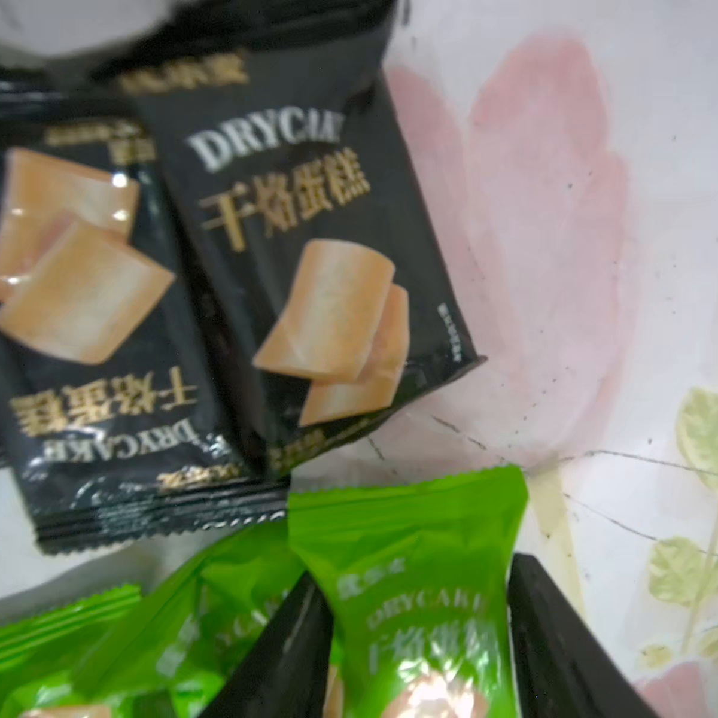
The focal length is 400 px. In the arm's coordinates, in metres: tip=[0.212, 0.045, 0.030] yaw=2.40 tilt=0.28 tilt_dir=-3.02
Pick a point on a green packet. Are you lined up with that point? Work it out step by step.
Green packet: pixel (441, 654)
Going straight down, the gripper lands at: (420, 583)
Offset right in the picture ≈ 0.002 m
Offset up in the picture ≈ -0.004 m
Picture right, in the arm's axes = (cos(yaw), sin(yaw)) = (cos(2.40), sin(2.40)) = (-0.737, 0.675)
Picture up, in the arm's axes = (-sin(yaw), cos(yaw)) = (-0.675, -0.737)
Move = offset right * picture right + offset up * picture up = 0.002 * (-0.737, 0.675) + (-0.004) * (-0.675, -0.737) = (0.001, 0.004) m
Goal = tip + move = (0.212, 0.045) + (0.001, 0.004) = (0.213, 0.049) m
Length of the move = sqrt(0.001^2 + 0.004^2) = 0.004 m
Lined up (within 0.02 m)? 0.004 < 0.02, so yes
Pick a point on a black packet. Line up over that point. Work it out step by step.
Black packet: pixel (102, 397)
Going straight down, the gripper lands at: (420, 583)
Offset right in the picture ≈ -0.059 m
Offset up in the picture ≈ 0.046 m
Picture right, in the arm's axes = (cos(yaw), sin(yaw)) = (cos(2.40), sin(2.40)) = (-0.737, 0.675)
Picture up, in the arm's axes = (-sin(yaw), cos(yaw)) = (-0.675, -0.737)
Move = offset right * picture right + offset up * picture up = -0.059 * (-0.737, 0.675) + 0.046 * (-0.675, -0.737) = (0.012, -0.074) m
Goal = tip + move = (0.212, 0.045) + (0.012, -0.074) = (0.224, -0.029) m
Length of the move = sqrt(0.012^2 + (-0.074)^2) = 0.075 m
Lined up to begin with (within 0.02 m)? 0.075 >= 0.02, so no
